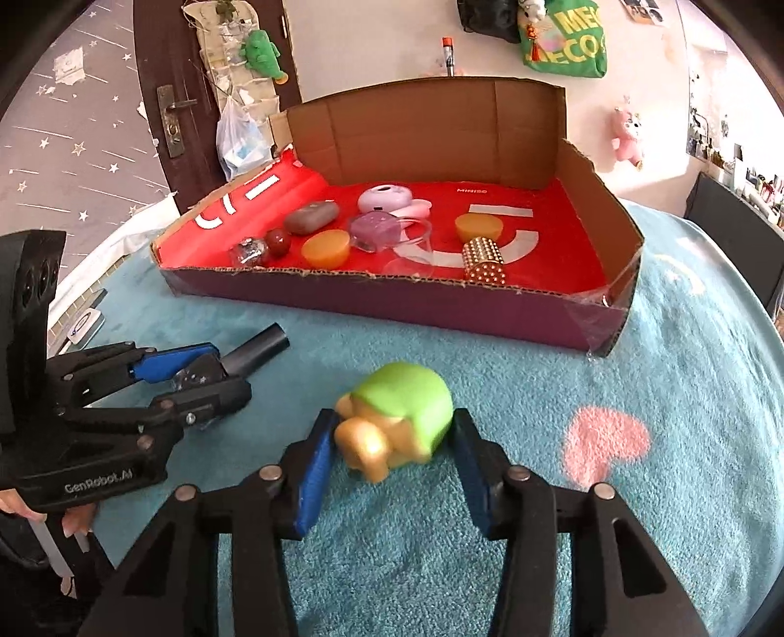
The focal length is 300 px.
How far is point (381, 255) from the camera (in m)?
0.223
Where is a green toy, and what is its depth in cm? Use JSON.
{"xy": [398, 412], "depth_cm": 9.8}
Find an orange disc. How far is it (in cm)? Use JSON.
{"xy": [325, 251], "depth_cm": 20.6}
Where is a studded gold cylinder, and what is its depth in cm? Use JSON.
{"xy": [483, 261], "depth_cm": 16.1}
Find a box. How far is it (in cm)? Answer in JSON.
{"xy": [431, 129], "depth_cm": 28.9}
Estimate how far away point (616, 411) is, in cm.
11.1
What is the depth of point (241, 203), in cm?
29.7
